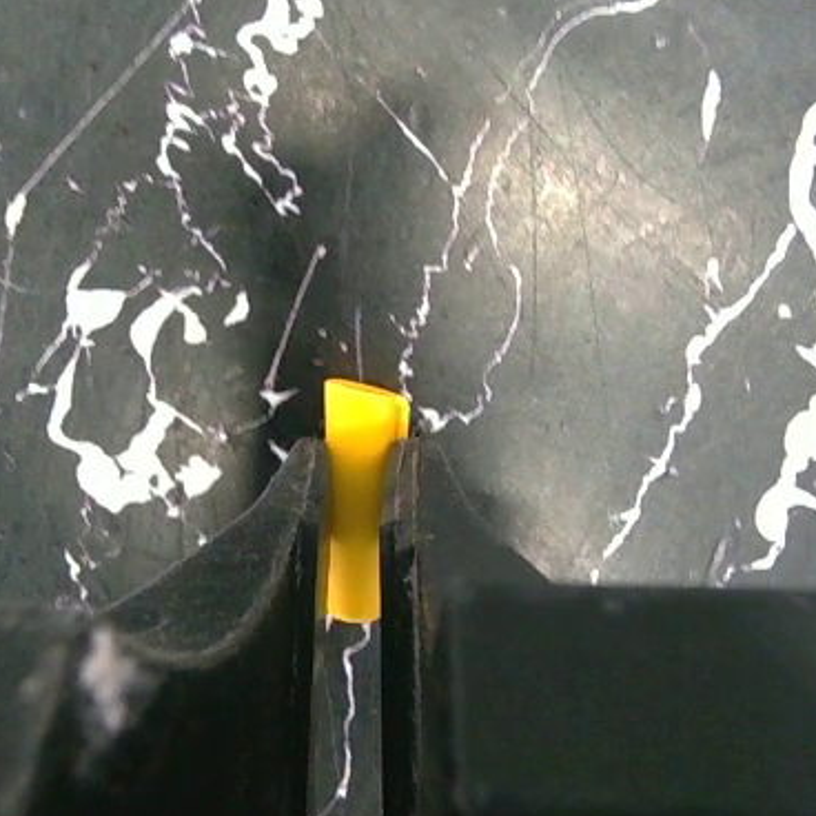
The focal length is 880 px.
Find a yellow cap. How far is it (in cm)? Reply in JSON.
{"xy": [364, 415], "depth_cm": 14.4}
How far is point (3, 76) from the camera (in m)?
0.138
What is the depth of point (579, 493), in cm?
15.7
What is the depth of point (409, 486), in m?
0.115
